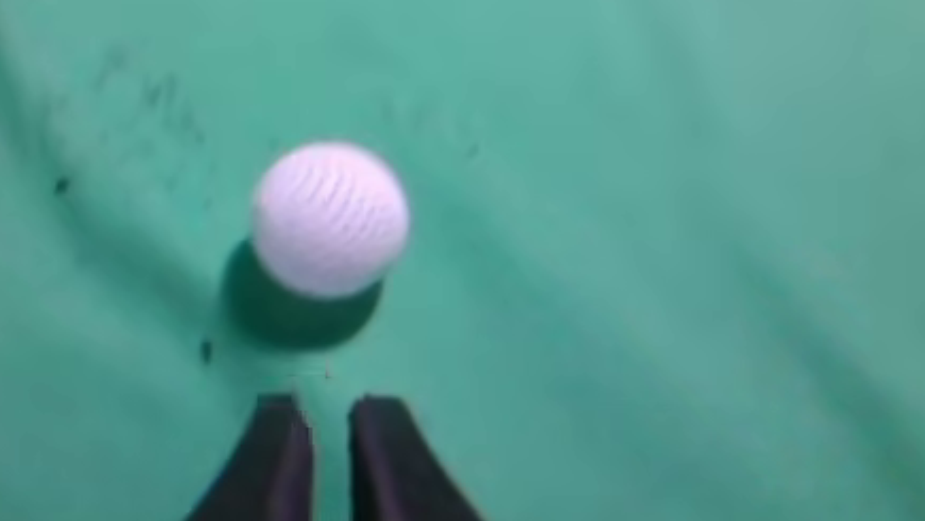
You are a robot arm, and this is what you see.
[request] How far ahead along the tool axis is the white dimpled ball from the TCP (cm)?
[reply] 11.9 cm
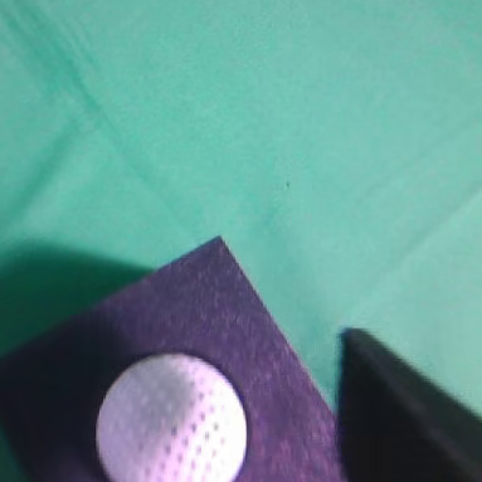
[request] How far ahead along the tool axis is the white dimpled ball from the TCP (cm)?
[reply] 1.9 cm
